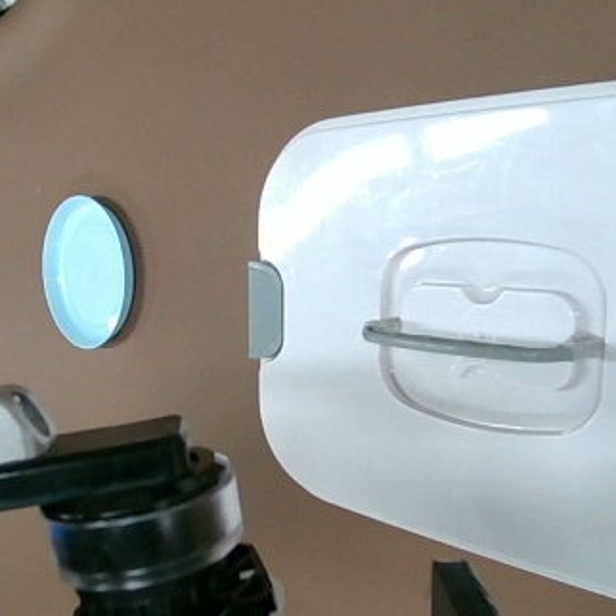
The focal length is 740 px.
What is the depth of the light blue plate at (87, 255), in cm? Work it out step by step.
Physical size ~ 17.8 cm
Opposite edges: (88, 198), (88, 347)
Size in pixels = 347 - 198 = 149 px
Distance = focal length * physical size / size in pixels = 740 * 17.8 / 149 = 88.4 cm
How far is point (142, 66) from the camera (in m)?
0.800
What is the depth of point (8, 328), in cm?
107.1
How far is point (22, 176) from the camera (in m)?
1.006
